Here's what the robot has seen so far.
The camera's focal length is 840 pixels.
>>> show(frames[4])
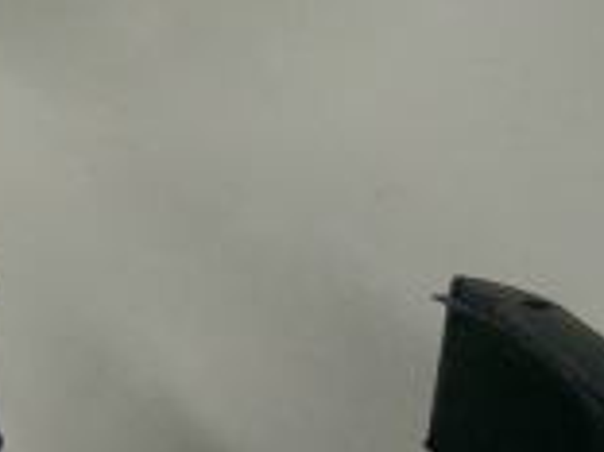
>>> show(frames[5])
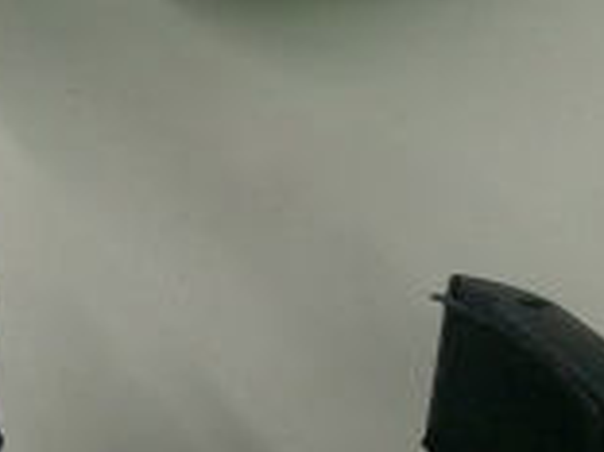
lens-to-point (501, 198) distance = 6.7 inches
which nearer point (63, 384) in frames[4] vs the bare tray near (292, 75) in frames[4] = point (63, 384) in frames[4]
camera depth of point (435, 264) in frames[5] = 6.4 inches
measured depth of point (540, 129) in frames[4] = 7.3 inches
